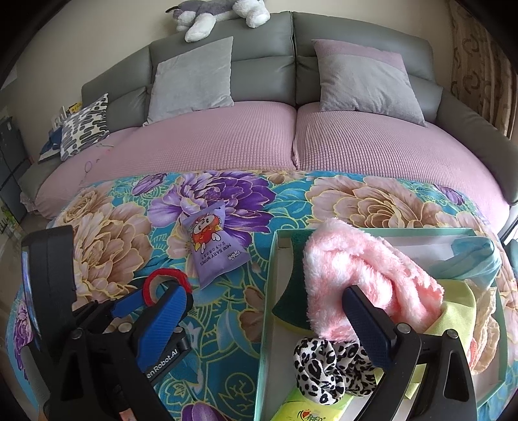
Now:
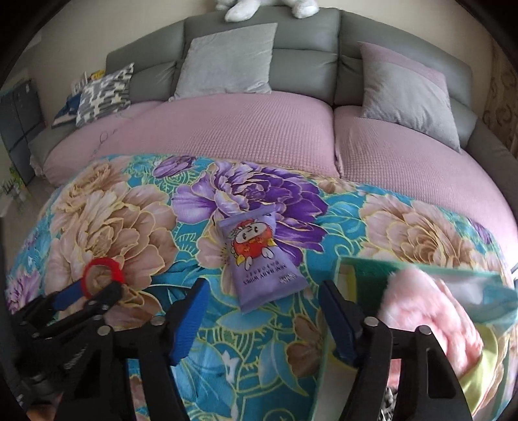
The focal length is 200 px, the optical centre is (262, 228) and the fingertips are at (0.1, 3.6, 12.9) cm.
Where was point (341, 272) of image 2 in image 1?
[283, 245]
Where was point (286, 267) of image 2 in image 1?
[231, 246]
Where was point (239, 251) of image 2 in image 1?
[196, 240]
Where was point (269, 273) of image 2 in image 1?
[219, 253]
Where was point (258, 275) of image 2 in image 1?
[209, 255]
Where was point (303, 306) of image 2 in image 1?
[252, 279]
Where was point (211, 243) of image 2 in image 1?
[178, 239]
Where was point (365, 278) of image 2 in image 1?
[300, 245]
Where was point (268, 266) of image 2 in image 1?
[217, 247]
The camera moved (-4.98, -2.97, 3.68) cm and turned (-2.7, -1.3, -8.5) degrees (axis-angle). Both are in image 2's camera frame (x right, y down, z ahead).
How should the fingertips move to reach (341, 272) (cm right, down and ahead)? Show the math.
Same point in image 1: (283, 245)
Lens distortion: too large to triangulate
Depth by eye ≈ 16.3 cm
Right of the camera ≈ 6.9 cm
Down from the camera ≈ 3.8 cm
Offset = (right, down, depth) - fingertips = (6.9, 3.8, 16.3) - (0.1, 3.6, 12.9) = (6.8, 0.2, 3.4) cm
Would the fingertips close on that exact spot? no
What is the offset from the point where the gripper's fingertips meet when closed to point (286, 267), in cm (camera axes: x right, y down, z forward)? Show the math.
Same point in image 1: (231, 246)
Lens distortion: small
Corrected for the turn = (231, 246) rotated by (2.7, 1.3, 8.5) degrees = (234, 232)
Shift in x = 234 - 286 = -52 px
Pixels from centre = 234 - 262 = -28 px
Depth = (focal length · move right - pixels from centre · move ahead) / shift = (200 · (-4.98) - (-28) · 3.68) / (-52) = (-996 - (-103.04)) / (-52) = -892.96 / (-52) = 17.2 cm
Right of the camera = (x - centre x) · depth / focal length = (286 - 262) · 17.2 / 200 = 2.1 cm
Down from the camera = (y - centre y) · depth / focal length = (267 - 228) · 17.2 / 200 = 3.4 cm
Offset = (right, down, depth) - fingertips = (2.1, 3.4, 17.2) - (0.1, 3.6, 12.9) = (2.0, -0.2, 4.3) cm
Would the fingertips close on that exact spot? no
